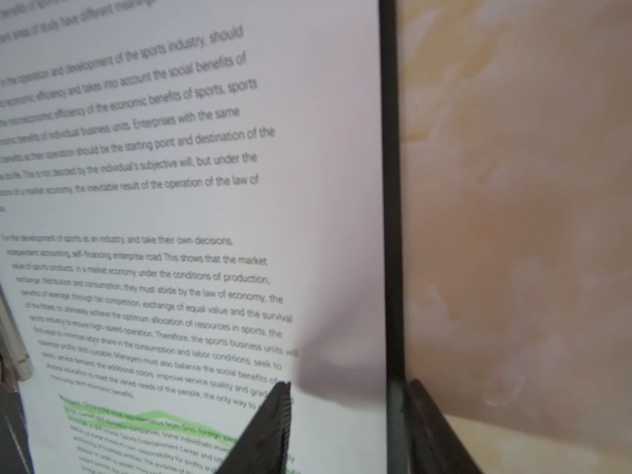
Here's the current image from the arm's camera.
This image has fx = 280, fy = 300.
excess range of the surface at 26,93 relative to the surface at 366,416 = 2 cm
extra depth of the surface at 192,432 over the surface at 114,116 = 3 cm
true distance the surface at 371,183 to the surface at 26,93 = 13 cm
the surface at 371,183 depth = 8 cm
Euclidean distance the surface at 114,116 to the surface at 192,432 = 12 cm
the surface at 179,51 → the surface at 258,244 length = 6 cm
